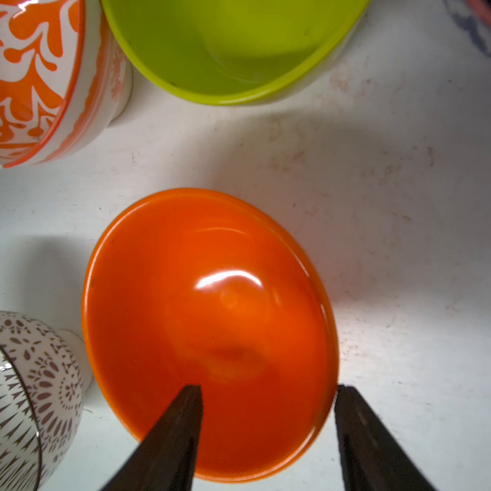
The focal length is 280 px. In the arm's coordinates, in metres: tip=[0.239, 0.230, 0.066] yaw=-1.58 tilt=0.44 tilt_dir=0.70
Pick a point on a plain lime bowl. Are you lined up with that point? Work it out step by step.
Plain lime bowl: at (221, 52)
Spot straight below the gripper: (287, 347)
Offset right in the picture ≈ -0.039 m
Offset up in the picture ≈ 0.133 m
Picture right, in the arm's axes = (cos(yaw), sin(yaw)) = (cos(-1.58), sin(-1.58)) = (-0.009, -1.000)
Picture up, in the arm's axes = (-sin(yaw), cos(yaw)) = (1.000, -0.009)
Move = offset right × picture right + offset up × picture up = -0.039 × (-0.009, -1.000) + 0.133 × (1.000, -0.009) = (0.133, 0.038) m
Goal = tip + move = (0.239, 0.230) + (0.133, 0.038) = (0.372, 0.268) m
Length of the move = √(0.133² + 0.038²) = 0.138 m
Lined up (within 0.02 m)? 0.138 ≥ 0.02, so no
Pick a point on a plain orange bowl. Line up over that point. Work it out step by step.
Plain orange bowl: at (205, 307)
Spot straight below the gripper: (287, 347)
Offset right in the picture ≈ -0.047 m
Offset up in the picture ≈ 0.011 m
Picture right, in the arm's axes = (cos(yaw), sin(yaw)) = (cos(-1.58), sin(-1.58)) = (-0.009, -1.000)
Picture up, in the arm's axes = (-sin(yaw), cos(yaw)) = (1.000, -0.009)
Move = offset right × picture right + offset up × picture up = -0.047 × (-0.009, -1.000) + 0.011 × (1.000, -0.009) = (0.011, 0.047) m
Goal = tip + move = (0.239, 0.230) + (0.011, 0.047) = (0.250, 0.277) m
Length of the move = √(0.011² + 0.047²) = 0.048 m
Lined up already (within 0.02 m)? 0.048 ≥ 0.02, so no
